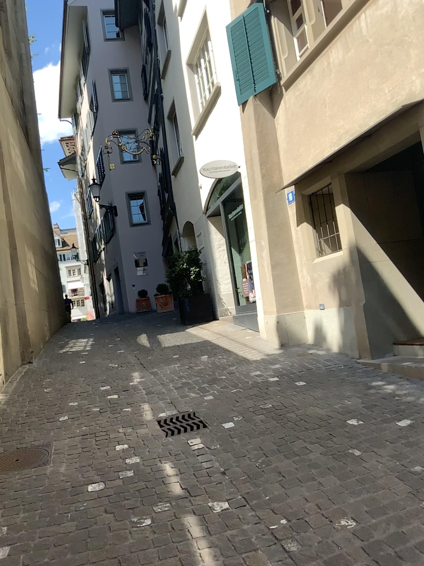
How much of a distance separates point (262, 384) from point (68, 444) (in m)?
1.99

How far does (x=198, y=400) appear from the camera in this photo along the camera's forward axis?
4.62 m

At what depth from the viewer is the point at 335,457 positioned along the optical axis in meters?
3.06

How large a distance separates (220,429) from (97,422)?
1.20m

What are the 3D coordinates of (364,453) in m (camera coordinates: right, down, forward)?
(0.98, 1.12, 3.06)

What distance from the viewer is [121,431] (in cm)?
398

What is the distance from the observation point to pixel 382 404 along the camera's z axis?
3.85m

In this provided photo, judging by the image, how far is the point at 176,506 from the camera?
2.69 meters

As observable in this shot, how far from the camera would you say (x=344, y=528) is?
2.33 meters

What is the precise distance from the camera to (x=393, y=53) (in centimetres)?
436

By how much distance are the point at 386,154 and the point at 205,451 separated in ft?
11.1

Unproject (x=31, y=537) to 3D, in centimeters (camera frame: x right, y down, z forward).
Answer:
(-96, 135, 249)

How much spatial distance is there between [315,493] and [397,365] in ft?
8.37

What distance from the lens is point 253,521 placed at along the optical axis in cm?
249

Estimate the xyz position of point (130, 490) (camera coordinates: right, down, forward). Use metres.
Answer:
(-0.51, 1.29, 2.90)

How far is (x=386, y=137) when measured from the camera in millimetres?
4539
